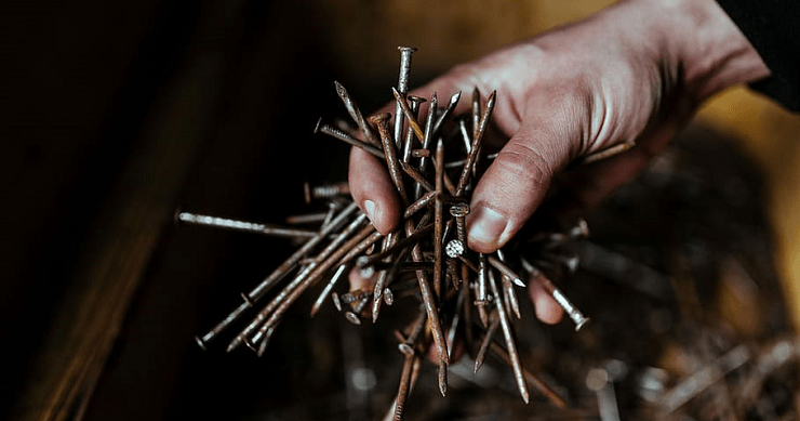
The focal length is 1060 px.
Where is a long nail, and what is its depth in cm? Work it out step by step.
Position in the image: (278, 274)
Opposite edges: (202, 342), (357, 205)
Span in the image = √((357 - 202)² + (342 - 205)²) = 207 px
Real span ≈ 7.8 cm
Distance = focal length · real span / span in the image = 1060 · 7.8 / 207 = 39.9 cm
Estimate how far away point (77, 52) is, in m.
0.504
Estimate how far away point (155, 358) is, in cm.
49.6
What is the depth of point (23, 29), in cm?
46.3
